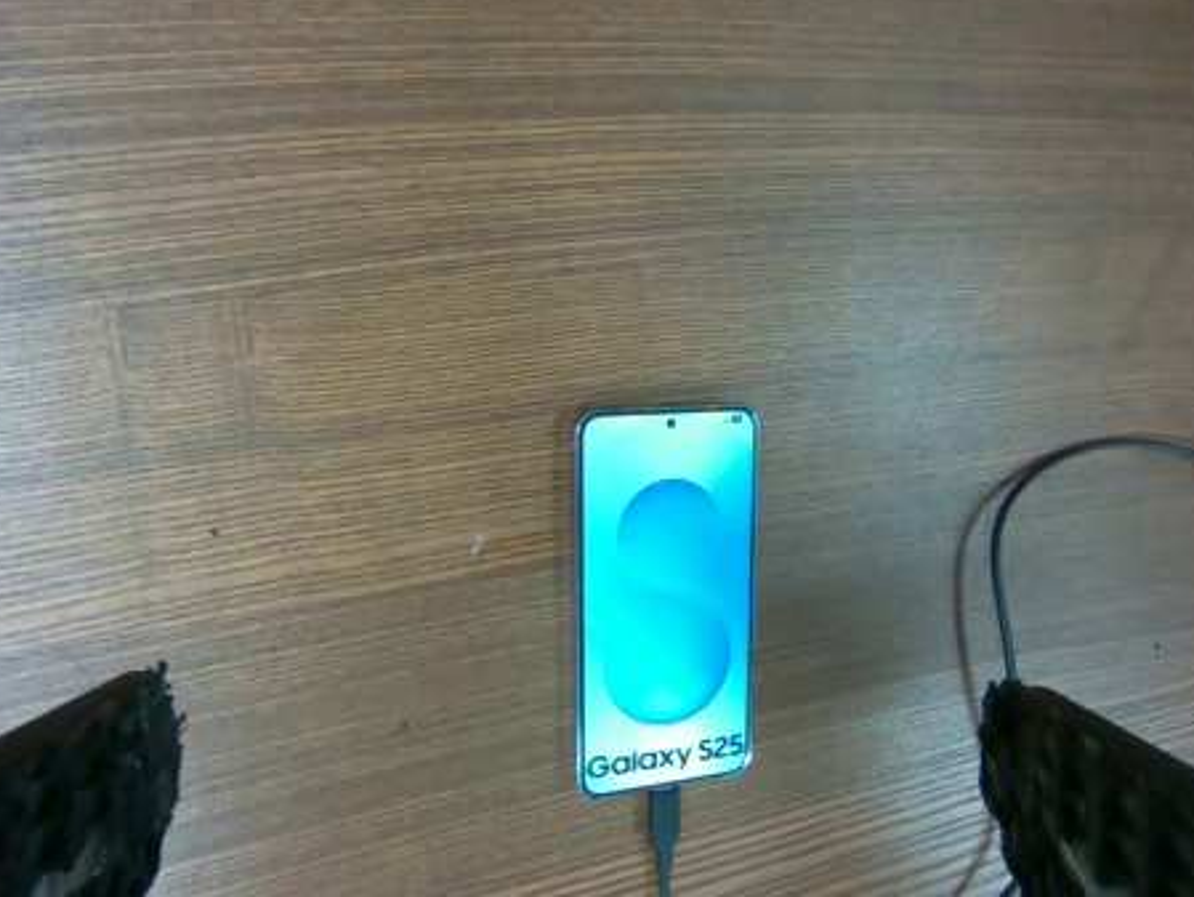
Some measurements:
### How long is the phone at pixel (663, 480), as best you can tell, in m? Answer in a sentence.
The overall length of the phone at pixel (663, 480) works out to 0.143 m.

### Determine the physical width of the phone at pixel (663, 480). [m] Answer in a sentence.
Width-wise, the phone at pixel (663, 480) comes in at 0.067 m.

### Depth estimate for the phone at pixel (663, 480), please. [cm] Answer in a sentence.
The phone at pixel (663, 480) is at a depth of 31.2 cm.

